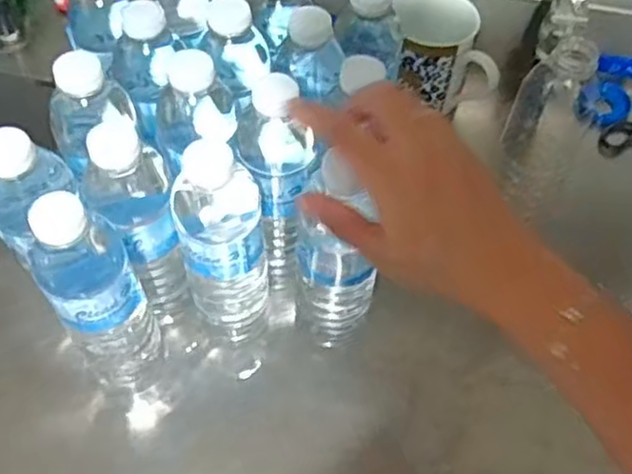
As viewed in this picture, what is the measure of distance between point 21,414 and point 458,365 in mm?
351

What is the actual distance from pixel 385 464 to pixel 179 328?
20.1 centimetres

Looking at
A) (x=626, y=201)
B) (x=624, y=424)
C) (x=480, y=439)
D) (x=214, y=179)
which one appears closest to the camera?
(x=624, y=424)

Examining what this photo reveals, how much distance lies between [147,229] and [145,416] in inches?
6.33

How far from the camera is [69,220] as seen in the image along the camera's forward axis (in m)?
0.421

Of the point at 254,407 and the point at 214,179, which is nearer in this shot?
the point at 214,179

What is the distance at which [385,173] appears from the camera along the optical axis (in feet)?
1.235

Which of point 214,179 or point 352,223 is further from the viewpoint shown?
point 214,179

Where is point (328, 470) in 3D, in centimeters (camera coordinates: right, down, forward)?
(1.0, 18.1, 55.1)

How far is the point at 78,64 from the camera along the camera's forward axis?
0.473m

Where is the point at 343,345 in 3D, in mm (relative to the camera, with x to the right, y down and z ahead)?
(23, 91, 594)

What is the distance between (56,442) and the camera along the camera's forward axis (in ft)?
1.807

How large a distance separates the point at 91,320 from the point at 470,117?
0.475m

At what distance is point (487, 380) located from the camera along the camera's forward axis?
1.882 ft

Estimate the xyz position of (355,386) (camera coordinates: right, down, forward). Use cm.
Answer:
(3.3, 12.4, 58.5)

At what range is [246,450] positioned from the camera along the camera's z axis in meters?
0.553

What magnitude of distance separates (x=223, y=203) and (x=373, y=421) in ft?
0.737

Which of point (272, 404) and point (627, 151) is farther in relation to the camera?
point (627, 151)

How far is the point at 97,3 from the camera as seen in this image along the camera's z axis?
1.811ft

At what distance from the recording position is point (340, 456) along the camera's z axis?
0.558 m

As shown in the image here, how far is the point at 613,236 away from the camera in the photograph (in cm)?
72.2

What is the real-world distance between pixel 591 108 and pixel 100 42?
0.497 metres

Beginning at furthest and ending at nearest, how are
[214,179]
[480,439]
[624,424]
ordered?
[480,439], [214,179], [624,424]
